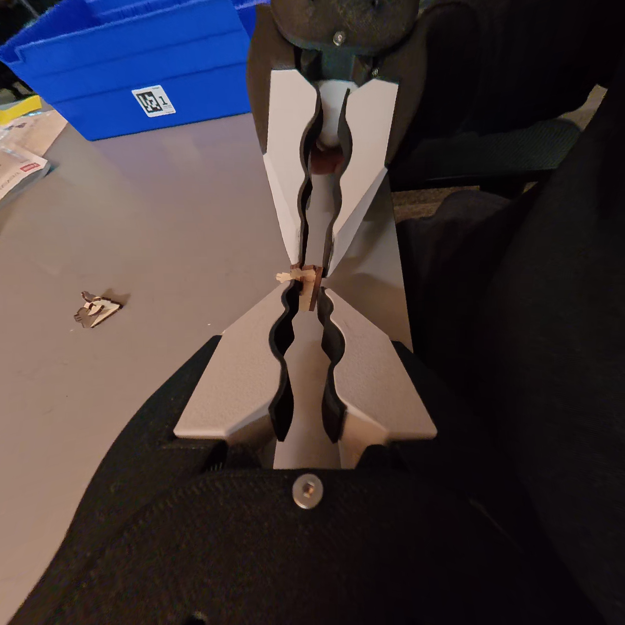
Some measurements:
**Question:** Give me the depth of pixel column 231, row 264. I need it in inches.
**Answer:** 8.9

**Question:** Work out how far the grey table at column 142, row 216 is from the blue plastic bin at column 135, row 71. I need it in inches.
**Answer:** 6.9

**Question:** how far away is the grey table at column 142, row 216 from the camera in this shot
I need it in inches.
**Answer:** 10.9

